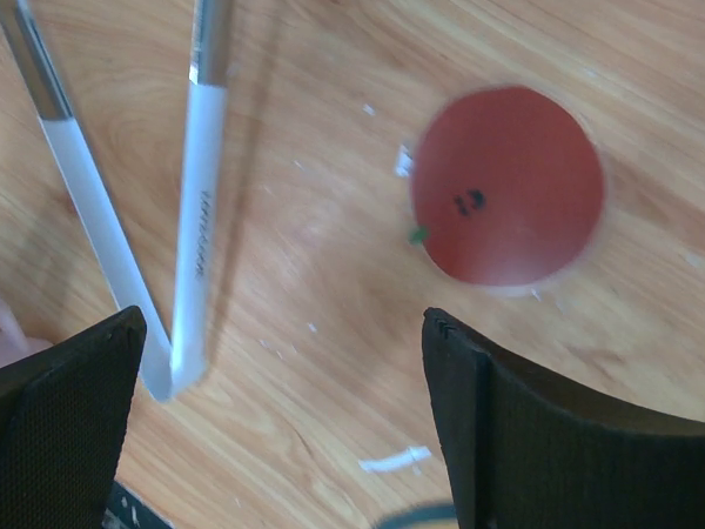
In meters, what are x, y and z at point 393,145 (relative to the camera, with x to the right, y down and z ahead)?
(0.017, -0.053, 0.225)

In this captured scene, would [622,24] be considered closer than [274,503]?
Yes

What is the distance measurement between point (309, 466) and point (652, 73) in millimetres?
226

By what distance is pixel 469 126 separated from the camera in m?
0.219

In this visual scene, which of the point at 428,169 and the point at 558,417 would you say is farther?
the point at 428,169

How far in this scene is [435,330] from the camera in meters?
0.138

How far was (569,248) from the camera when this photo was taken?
21.9 cm

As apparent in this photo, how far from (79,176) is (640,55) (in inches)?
10.27

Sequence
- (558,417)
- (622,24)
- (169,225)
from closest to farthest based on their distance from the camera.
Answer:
(558,417), (622,24), (169,225)

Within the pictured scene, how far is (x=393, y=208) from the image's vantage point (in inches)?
8.99

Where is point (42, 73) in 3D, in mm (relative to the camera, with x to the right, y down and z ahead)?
(-162, -100, 246)

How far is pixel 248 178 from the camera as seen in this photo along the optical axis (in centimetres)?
23.7

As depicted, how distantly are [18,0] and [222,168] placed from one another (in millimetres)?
145

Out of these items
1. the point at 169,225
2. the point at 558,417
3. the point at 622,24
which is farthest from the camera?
the point at 169,225

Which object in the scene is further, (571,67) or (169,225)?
(169,225)

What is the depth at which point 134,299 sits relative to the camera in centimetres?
25.2

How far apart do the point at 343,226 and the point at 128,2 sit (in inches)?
6.03

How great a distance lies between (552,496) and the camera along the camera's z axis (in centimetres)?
7.6

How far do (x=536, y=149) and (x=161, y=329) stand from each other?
19.5cm

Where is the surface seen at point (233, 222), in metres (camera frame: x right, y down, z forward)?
(-0.058, -0.020, 0.240)

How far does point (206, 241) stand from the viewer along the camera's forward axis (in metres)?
0.243

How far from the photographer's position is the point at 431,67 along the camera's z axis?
21.9 cm

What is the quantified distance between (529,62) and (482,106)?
0.081 feet
